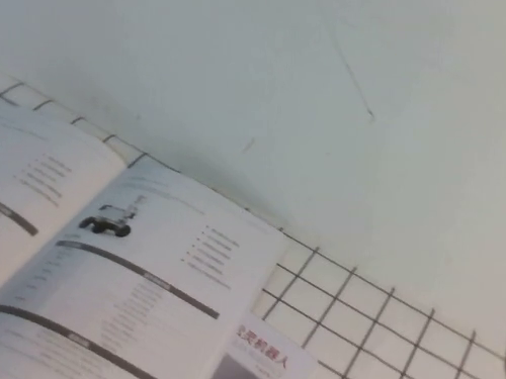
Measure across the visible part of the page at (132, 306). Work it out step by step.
Real size: about 20.3 cm
Opposite edges: (40, 254), (221, 357)
Apparent size = sqrt((221 - 40)^2 + (357 - 254)^2) = 208 px
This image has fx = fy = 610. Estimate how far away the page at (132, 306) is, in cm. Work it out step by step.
Distance from the camera = focal length * real size / apparent size = 610 * 20.3 / 208 = 59.5 cm
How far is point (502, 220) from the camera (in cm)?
57.6
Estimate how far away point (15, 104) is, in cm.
74.6
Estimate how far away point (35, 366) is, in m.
0.497
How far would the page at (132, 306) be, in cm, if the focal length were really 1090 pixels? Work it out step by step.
Distance from the camera = focal length * real size / apparent size = 1090 * 20.3 / 208 = 106.4 cm
